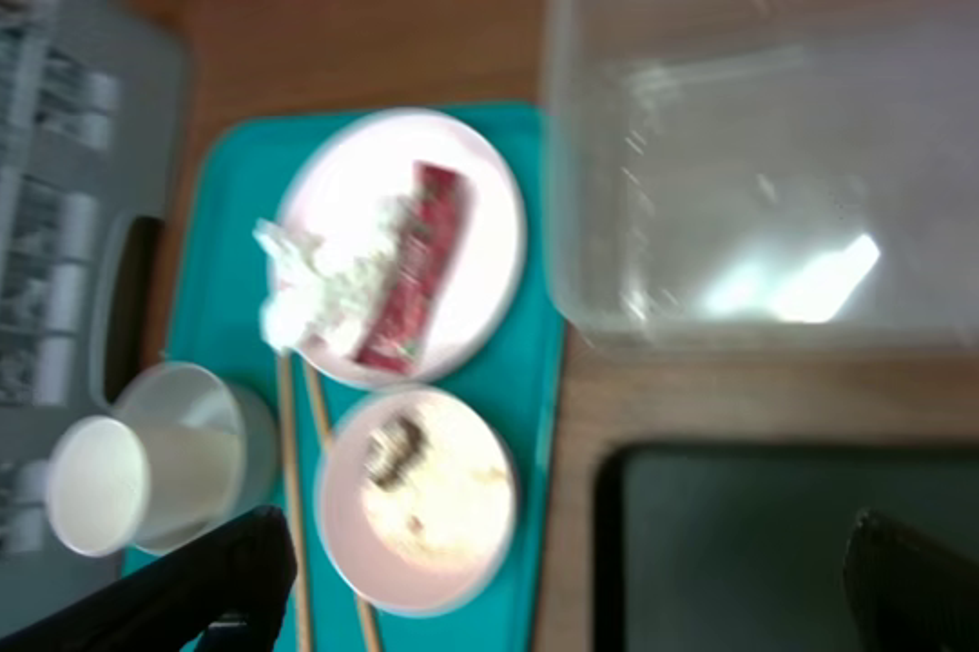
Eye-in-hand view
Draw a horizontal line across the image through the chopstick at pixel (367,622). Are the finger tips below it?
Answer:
No.
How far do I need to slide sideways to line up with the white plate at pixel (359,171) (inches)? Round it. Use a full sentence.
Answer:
The side-to-side move that centers the gripper on the white plate at pixel (359,171) is 6 inches to the left.
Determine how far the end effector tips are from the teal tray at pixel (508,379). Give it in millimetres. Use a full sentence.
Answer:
The distance from the fingertips to the teal tray at pixel (508,379) is 274 millimetres.
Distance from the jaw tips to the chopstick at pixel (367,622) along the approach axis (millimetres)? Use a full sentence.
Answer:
The approach depth from the fingertips to the chopstick at pixel (367,622) is about 181 millimetres.
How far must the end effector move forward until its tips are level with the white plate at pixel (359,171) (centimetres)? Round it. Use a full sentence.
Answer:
The gripper's remaining advance to be level with the white plate at pixel (359,171) is 35 centimetres.
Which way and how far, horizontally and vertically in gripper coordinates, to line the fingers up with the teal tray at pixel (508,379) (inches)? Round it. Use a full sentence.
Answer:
In the gripper's own frame, pointing the fingers straight at the teal tray at pixel (508,379) calls for a shift of 1 inch to the left and 4 inches down.
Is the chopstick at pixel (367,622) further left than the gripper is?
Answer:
Yes
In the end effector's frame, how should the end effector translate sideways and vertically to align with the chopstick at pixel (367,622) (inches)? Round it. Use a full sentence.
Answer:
Aligning the claw with the chopstick at pixel (367,622) in the gripper's own frame takes 5 inches to the left and 10 inches down.
